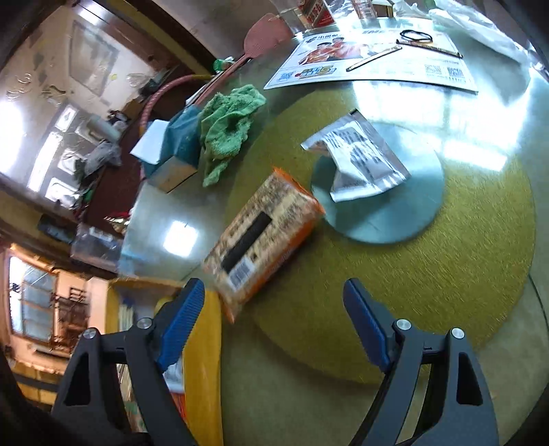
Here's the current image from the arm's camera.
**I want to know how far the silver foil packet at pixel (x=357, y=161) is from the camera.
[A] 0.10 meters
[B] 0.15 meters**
[B]

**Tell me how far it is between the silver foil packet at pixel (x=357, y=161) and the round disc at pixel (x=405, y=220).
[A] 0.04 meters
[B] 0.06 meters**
[B]

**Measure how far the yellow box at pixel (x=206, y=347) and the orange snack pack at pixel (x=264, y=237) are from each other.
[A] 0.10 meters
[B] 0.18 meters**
[A]

